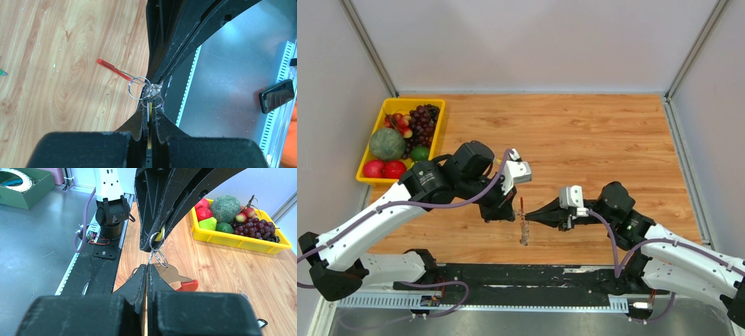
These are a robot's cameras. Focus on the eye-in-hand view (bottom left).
Can you tell how far the surface at 180,307 is from the camera (centimeters)? A rough figure will do. 3 centimeters
I'm trying to figure out how much farther back the surface at 209,207 is than the surface at 214,220. Any idea (centimeters)? A rough figure will do. 12 centimeters
how far away is the surface at 286,314 from the camera in this shot
Measure in centimeters. A rough figure will do. 43 centimeters
Could you figure out which of the surface at 274,273 and the surface at 84,187 is farther away? The surface at 84,187
Please report the distance between the lens and the surface at 9,193. Measure in centimeters. A rough figure will do. 49 centimeters
Checking: how far is the surface at 209,207 from the surface at 9,193 (centimeters)? A rough figure will do. 74 centimeters
